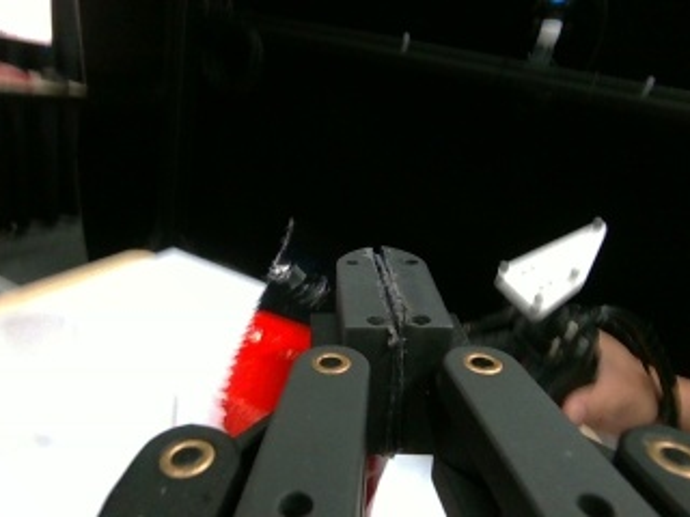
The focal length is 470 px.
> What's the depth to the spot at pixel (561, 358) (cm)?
32.5 cm
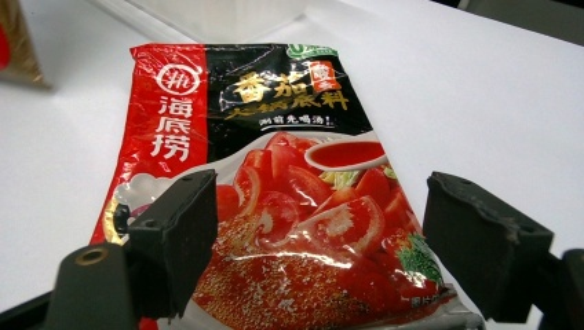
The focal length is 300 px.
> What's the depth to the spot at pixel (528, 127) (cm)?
22.7 cm
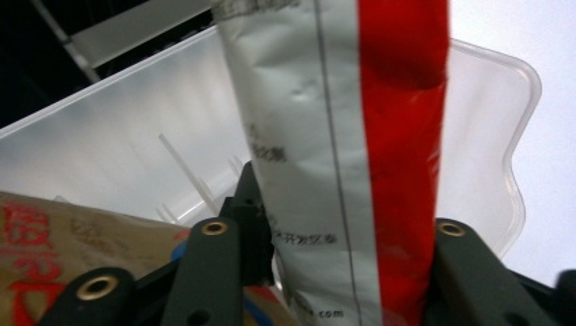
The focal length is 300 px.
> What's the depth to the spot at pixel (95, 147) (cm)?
12.9 cm
